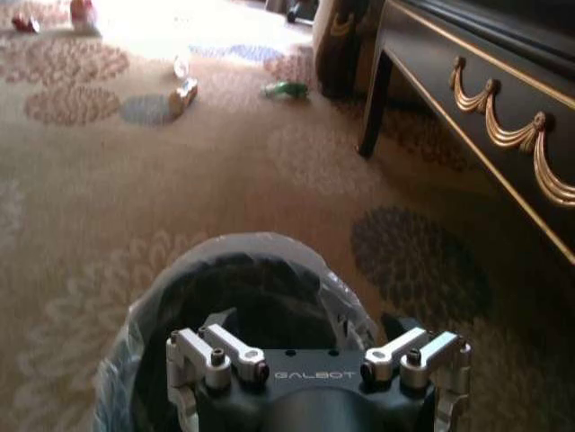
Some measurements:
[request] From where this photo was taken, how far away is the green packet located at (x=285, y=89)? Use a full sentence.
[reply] Relative to the camera, the green packet located at (x=285, y=89) sits at a depth of 1405 mm.
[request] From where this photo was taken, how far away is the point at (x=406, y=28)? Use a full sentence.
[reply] Relative to the camera, the point at (x=406, y=28) sits at a depth of 794 mm.
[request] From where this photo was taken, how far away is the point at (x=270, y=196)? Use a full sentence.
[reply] Relative to the camera, the point at (x=270, y=196) sits at a depth of 873 mm.
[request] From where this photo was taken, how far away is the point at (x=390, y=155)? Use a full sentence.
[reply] Relative to the camera, the point at (x=390, y=155) sits at a depth of 1170 mm.
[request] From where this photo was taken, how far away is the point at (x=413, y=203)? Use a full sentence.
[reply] Relative to the camera, the point at (x=413, y=203) sits at a depth of 955 mm.
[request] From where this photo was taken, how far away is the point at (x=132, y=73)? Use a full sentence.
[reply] Relative to the camera, the point at (x=132, y=73) sits at a depth of 1376 mm.
